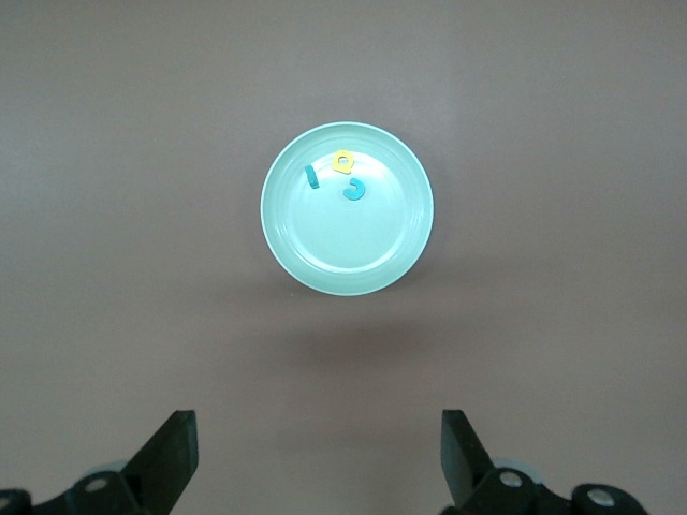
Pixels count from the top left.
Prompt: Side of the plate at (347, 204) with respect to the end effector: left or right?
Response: right

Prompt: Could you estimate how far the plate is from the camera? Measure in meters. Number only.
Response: 0.494

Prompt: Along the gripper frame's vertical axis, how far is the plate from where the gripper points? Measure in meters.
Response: 0.101 up

